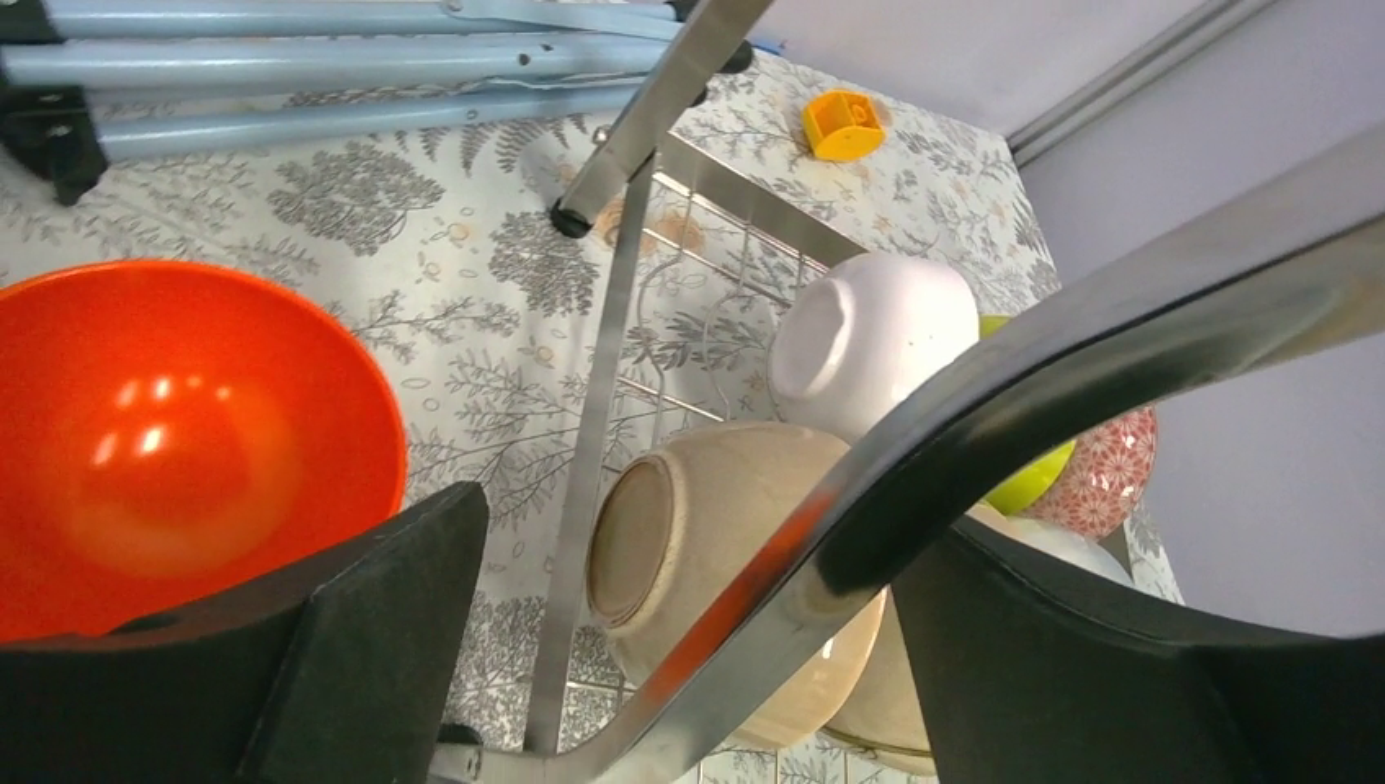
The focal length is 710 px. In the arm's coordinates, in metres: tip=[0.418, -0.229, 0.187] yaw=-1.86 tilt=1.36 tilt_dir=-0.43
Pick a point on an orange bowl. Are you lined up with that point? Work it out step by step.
Orange bowl: at (204, 428)
Going straight down, the gripper lands at: (449, 601)
Gap right in the picture ≈ -0.094 m
Gap up in the picture ≈ 0.034 m
Picture right, in the arm's axes = (cos(yaw), sin(yaw)) = (cos(-1.86), sin(-1.86)) = (-0.285, -0.958)
Picture up, in the arm's axes = (-sin(yaw), cos(yaw)) = (0.958, -0.285)
Move = gap right × picture right + gap up × picture up = -0.094 × (-0.285, -0.958) + 0.034 × (0.958, -0.285) = (0.059, 0.080) m
Target = tip + move = (0.418, -0.229) + (0.059, 0.080) = (0.477, -0.149) m
Distance to move = √(0.059² + 0.080²) = 0.099 m
Lined up (within 0.02 m)? 0.099 ≥ 0.02, so no
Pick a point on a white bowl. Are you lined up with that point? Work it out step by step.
White bowl: at (882, 322)
Going straight down, the gripper lands at: (449, 601)
Gap right in the picture ≈ 0.127 m
Gap up in the picture ≈ 0.109 m
Picture right, in the arm's axes = (cos(yaw), sin(yaw)) = (cos(-1.86), sin(-1.86)) = (-0.285, -0.958)
Picture up, in the arm's axes = (-sin(yaw), cos(yaw)) = (0.958, -0.285)
Move = gap right × picture right + gap up × picture up = 0.127 × (-0.285, -0.958) + 0.109 × (0.958, -0.285) = (0.068, -0.153) m
Target = tip + move = (0.418, -0.229) + (0.068, -0.153) = (0.486, -0.382) m
Distance to move = √(0.068² + (-0.153)²) = 0.167 m
Lined up (within 0.02 m)? 0.167 ≥ 0.02, so no
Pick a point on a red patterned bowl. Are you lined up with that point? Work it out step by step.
Red patterned bowl: at (1093, 494)
Going straight down, the gripper lands at: (449, 601)
Gap right in the picture ≈ 0.280 m
Gap up in the picture ≈ 0.064 m
Picture right, in the arm's axes = (cos(yaw), sin(yaw)) = (cos(-1.86), sin(-1.86)) = (-0.285, -0.958)
Picture up, in the arm's axes = (-sin(yaw), cos(yaw)) = (0.958, -0.285)
Move = gap right × picture right + gap up × picture up = 0.280 × (-0.285, -0.958) + 0.064 × (0.958, -0.285) = (-0.018, -0.286) m
Target = tip + move = (0.418, -0.229) + (-0.018, -0.286) = (0.400, -0.515) m
Distance to move = √((-0.018)² + (-0.286)²) = 0.287 m
Lined up (within 0.02 m)? 0.287 ≥ 0.02, so no
